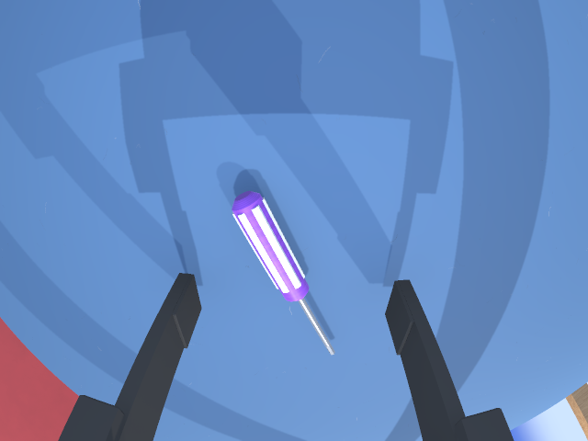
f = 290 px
Compared with the spot at pixel x=173, y=39, the spot at pixel x=49, y=176 is farther from the lens by 2.5 cm.
From the lens, the screwdriver @ x=274, y=252 is about 12.5 cm away.
For the spot at pixel x=340, y=31 versus the spot at pixel x=360, y=343, the deeper object is the spot at pixel x=360, y=343.
The scene depth at the spot at pixel x=426, y=178 is 12.4 cm.
From the look of it, the spot at pixel x=527, y=380 is 23.8 cm from the camera.
The spot at pixel x=7, y=158 lies at roughly 11.4 cm from the camera.
The estimated distance from the screwdriver @ x=274, y=252 to the spot at pixel x=360, y=343 is 9.9 cm.
